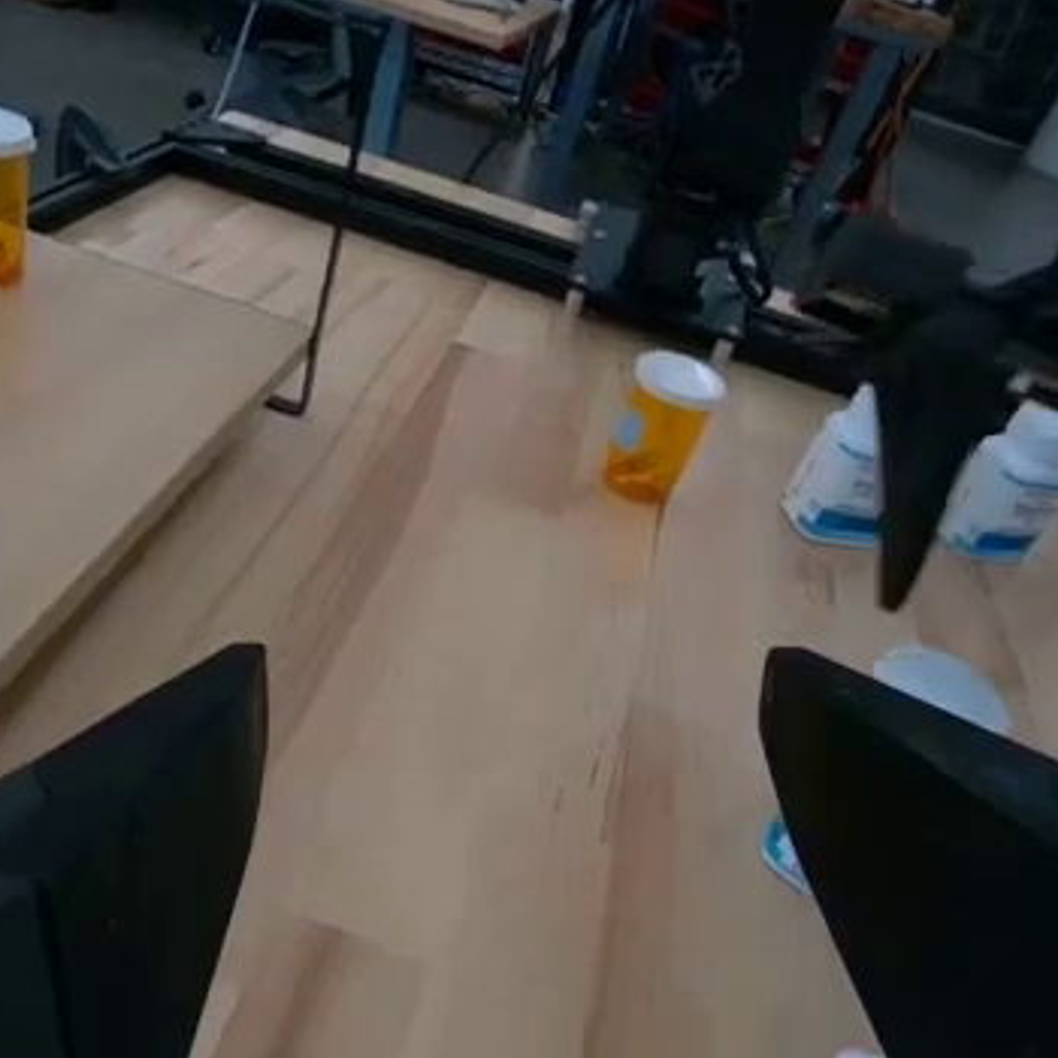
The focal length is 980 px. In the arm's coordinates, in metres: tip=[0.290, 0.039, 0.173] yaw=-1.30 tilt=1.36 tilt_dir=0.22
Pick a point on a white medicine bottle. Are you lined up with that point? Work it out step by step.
White medicine bottle: pixel (832, 503)
Spot straight below the gripper: below the image
Offset right in the image ~ 0.228 m
Offset up in the image ~ 0.353 m
Image right, in the arm's axes = (cos(yaw), sin(yaw)) = (cos(-1.30), sin(-1.30)) = (0.267, -0.964)
Image up, in the arm's axes = (-sin(yaw), cos(yaw)) = (0.964, 0.267)
Move = offset right * image right + offset up * image up = 0.228 * (0.267, -0.964) + 0.353 * (0.964, 0.267) = (0.401, -0.126) m
Target = tip + move = (0.290, 0.039) + (0.401, -0.126) = (0.691, -0.087) m
Distance to move = sqrt(0.401**2 + (-0.126)**2) = 0.420 m
Lined up (within 0.02 m)? 0.420 >= 0.02, so no
